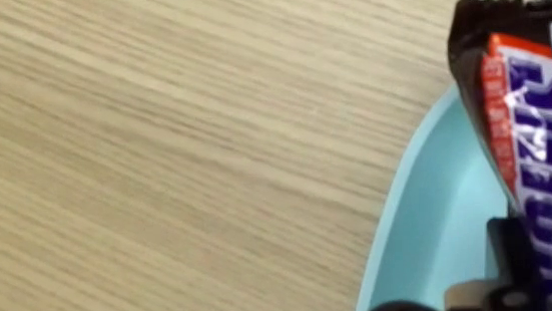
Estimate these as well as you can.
(1) depth of pixel x=254, y=167
Solution: About 24.0cm
(2) How far away from the viewer does pixel x=1, y=142 sit?
Solution: About 26.5cm
(3) i need the depth for pixel x=256, y=257
Solution: About 23.9cm
(4) How far is pixel x=449, y=240 to pixel x=254, y=167?
Solution: About 6.6cm
(5) whats closer to the camera pixel x=449, y=240 or pixel x=12, y=101
Solution: Pixel x=449, y=240
(6) how far is it pixel x=338, y=158 to pixel x=256, y=257
Solution: About 4.2cm
(7) Along the viewing direction, how far away is pixel x=338, y=158?
Solution: About 23.2cm
(8) Work out how far pixel x=329, y=19 is from the camera's viewpoint.
Solution: About 23.2cm
